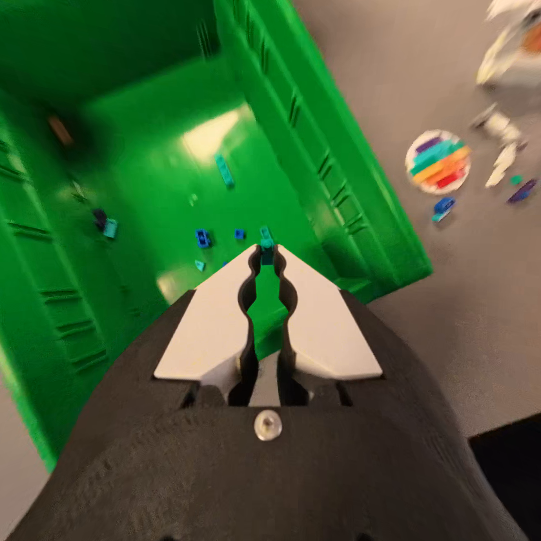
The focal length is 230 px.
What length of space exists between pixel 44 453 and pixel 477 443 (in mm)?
391

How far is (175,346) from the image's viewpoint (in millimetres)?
72

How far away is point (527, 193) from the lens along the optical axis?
0.754ft

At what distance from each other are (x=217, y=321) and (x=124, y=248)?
18.0 centimetres

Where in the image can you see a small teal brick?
(266, 255)

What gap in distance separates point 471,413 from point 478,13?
420mm

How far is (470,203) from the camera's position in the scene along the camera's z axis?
232 mm

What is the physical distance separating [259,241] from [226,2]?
18.8 centimetres

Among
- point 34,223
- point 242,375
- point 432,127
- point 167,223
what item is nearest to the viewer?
point 242,375

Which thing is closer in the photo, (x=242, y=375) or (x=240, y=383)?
(x=242, y=375)

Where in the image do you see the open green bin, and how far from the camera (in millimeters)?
(295, 122), 168 millimeters

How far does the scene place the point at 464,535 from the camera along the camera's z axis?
1.46 inches

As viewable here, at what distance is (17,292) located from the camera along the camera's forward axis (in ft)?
0.410

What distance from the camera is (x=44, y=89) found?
19.5 centimetres

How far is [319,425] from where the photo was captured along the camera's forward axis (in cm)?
5.0

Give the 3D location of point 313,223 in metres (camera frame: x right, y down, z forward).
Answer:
(0.041, -0.045, 0.217)

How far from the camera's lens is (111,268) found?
0.204 m

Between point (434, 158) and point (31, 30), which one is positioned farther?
point (434, 158)

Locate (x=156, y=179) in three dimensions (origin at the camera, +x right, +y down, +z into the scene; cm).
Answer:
(-10.9, -8.7, 21.8)
